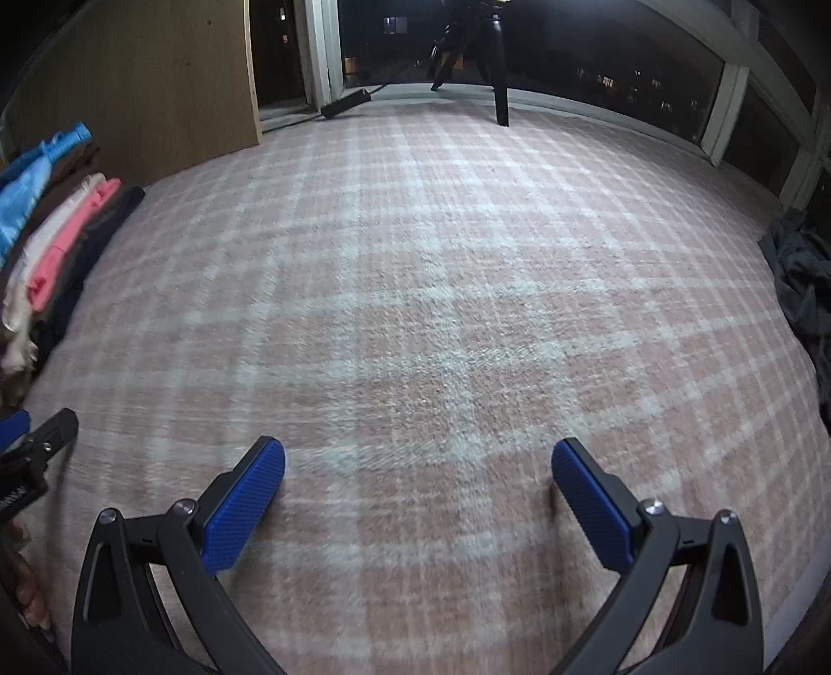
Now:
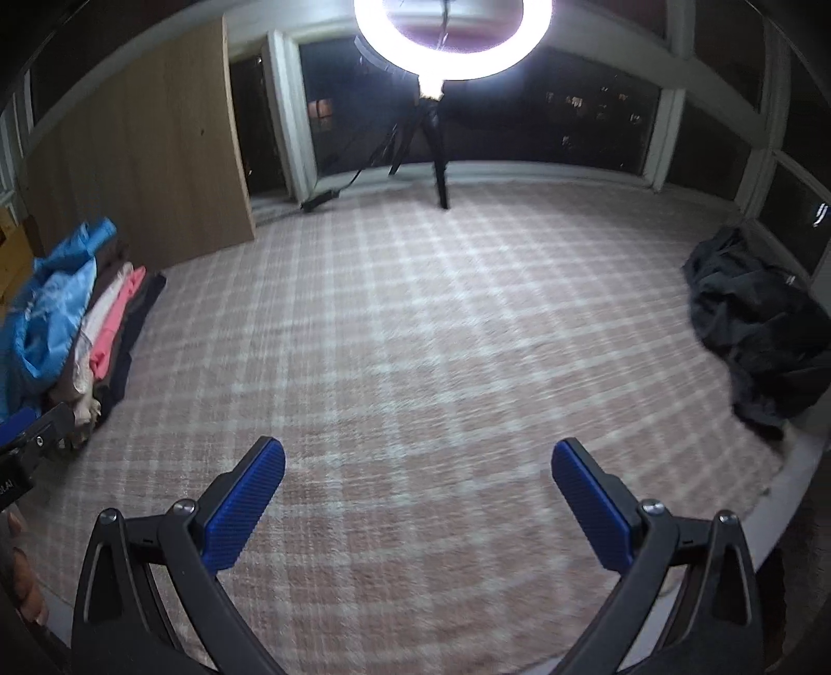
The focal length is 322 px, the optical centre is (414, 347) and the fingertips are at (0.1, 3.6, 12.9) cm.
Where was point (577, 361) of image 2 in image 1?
[664, 326]
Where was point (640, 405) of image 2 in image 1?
[736, 396]
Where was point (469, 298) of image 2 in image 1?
[556, 215]
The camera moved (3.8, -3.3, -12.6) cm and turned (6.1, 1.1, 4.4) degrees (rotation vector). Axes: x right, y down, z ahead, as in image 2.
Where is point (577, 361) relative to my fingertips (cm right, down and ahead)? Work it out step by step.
In image 1: (664, 326)
Lens distortion: too large to triangulate
Estimated depth ≈ 29.6 cm
Right of the camera ≈ 16.6 cm
Down from the camera ≈ 1.4 cm
Offset = (right, down, depth) - fingertips = (16.6, 1.4, 29.6) - (0.1, 3.6, 12.9) = (16.5, -2.2, 16.7) cm
Between the fingers? no
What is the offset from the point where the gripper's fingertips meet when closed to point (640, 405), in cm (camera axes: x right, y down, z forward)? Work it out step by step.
In image 1: (736, 396)
Lens distortion: too large to triangulate
Estimated depth ≈ 25.8 cm
Right of the camera ≈ 22.6 cm
Down from the camera ≈ 5.8 cm
Offset = (right, down, depth) - fingertips = (22.6, 5.8, 25.8) - (0.1, 3.6, 12.9) = (22.5, 2.2, 12.9) cm
Between the fingers? no
